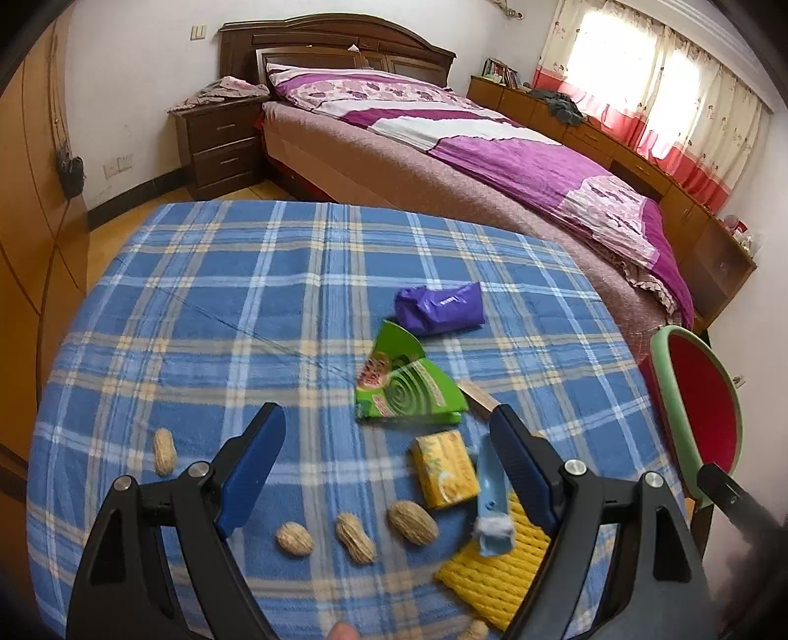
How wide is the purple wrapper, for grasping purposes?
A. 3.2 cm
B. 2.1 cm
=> A
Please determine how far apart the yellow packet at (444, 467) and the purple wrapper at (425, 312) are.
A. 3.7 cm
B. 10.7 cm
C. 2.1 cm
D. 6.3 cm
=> B
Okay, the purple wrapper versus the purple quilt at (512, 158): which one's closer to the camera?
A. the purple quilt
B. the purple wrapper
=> B
